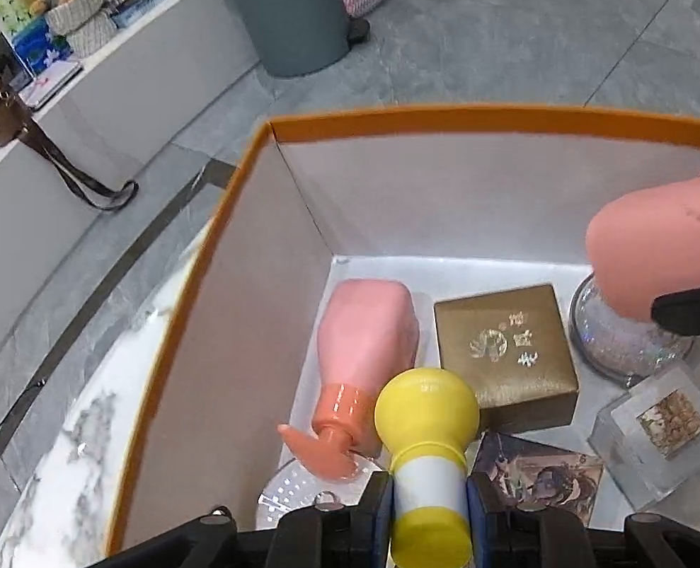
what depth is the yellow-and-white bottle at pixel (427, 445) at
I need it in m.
0.149 metres
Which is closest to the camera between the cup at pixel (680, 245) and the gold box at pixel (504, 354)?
the cup
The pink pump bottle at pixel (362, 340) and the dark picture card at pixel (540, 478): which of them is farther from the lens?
the pink pump bottle
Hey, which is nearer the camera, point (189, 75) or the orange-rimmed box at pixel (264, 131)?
the orange-rimmed box at pixel (264, 131)
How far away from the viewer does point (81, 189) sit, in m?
1.112 metres
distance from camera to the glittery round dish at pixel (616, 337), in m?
0.243 metres
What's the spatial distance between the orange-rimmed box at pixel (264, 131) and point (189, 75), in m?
1.133 metres
